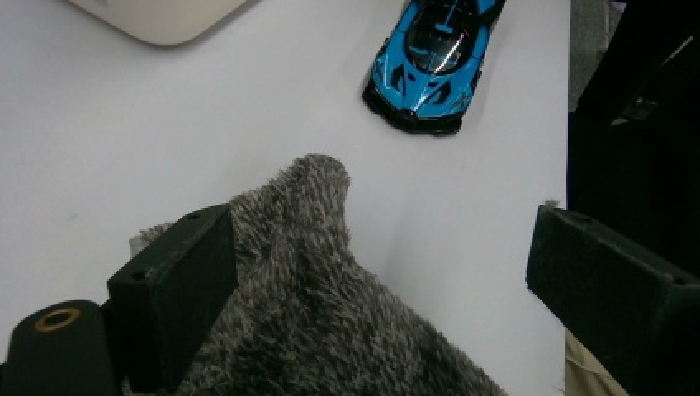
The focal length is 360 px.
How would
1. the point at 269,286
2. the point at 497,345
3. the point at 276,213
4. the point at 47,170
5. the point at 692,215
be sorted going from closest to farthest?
the point at 269,286, the point at 276,213, the point at 497,345, the point at 47,170, the point at 692,215

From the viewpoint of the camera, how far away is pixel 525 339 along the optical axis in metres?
0.177

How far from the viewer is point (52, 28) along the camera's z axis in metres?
0.246

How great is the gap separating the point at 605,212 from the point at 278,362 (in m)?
0.304

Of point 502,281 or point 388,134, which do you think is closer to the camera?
point 502,281

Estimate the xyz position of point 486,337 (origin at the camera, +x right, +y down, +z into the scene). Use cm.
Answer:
(6.7, 6.9, 17.5)

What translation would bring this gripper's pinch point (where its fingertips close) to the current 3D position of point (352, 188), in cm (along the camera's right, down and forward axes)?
(-0.8, -1.3, 9.5)

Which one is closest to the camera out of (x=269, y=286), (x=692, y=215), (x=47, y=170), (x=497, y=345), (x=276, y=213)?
(x=269, y=286)

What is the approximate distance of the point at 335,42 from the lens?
0.266 m

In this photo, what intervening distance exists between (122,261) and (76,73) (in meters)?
0.140

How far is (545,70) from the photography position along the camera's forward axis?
0.895 ft

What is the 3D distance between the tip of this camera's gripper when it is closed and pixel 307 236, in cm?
2.5

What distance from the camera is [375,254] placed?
0.190 metres

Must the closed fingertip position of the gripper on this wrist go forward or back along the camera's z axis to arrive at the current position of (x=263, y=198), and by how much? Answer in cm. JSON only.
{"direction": "forward", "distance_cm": 4.1}

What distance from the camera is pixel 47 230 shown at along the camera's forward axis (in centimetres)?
18.1

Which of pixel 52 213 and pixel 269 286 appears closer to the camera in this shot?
pixel 269 286

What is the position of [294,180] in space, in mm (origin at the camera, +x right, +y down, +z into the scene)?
(-24, -8, 154)

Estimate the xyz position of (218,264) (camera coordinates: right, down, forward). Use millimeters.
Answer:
(-31, 16, 83)

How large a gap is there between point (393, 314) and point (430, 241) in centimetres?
9.5

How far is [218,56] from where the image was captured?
24.9 cm

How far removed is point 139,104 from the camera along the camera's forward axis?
0.730 ft

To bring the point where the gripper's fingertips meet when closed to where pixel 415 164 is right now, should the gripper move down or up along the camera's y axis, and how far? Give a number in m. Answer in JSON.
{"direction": "up", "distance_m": 0.028}

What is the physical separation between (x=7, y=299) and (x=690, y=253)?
0.414 m

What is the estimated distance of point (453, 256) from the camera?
0.636 ft

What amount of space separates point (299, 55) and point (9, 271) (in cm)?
20.6

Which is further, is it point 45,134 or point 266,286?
point 45,134

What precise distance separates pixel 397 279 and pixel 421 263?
17mm
